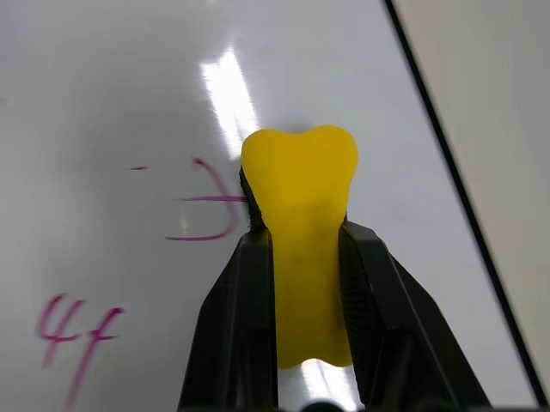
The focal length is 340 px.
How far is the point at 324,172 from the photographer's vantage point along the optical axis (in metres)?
0.10

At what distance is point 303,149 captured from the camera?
0.10m

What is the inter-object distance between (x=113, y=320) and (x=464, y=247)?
0.422 ft

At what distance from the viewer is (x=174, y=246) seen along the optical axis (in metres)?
0.12

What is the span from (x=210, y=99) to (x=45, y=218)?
69 millimetres

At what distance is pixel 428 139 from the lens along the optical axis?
0.13 metres

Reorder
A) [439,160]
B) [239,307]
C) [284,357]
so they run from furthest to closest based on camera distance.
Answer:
[439,160], [284,357], [239,307]

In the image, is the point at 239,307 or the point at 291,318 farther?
the point at 291,318

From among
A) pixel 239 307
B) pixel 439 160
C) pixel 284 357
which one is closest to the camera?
pixel 239 307

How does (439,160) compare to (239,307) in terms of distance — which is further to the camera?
(439,160)

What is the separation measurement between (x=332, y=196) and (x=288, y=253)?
2.1cm

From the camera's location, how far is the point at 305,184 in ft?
0.32

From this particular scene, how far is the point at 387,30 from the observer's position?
0.424ft

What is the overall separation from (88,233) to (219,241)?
0.04 m

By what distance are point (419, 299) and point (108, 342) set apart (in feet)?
0.33

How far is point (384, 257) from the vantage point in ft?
0.25

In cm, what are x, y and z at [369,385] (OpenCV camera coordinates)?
(2.1, 3.7, 7.0)

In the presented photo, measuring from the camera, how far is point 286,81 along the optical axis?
0.406 feet

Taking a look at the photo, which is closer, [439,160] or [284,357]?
[284,357]

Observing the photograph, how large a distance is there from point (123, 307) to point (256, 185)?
0.209ft

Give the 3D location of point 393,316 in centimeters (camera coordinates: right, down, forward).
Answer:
(2.3, 2.1, 6.3)

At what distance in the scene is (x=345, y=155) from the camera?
0.335ft

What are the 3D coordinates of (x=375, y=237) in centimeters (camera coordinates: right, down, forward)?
(2.6, 0.8, 8.5)
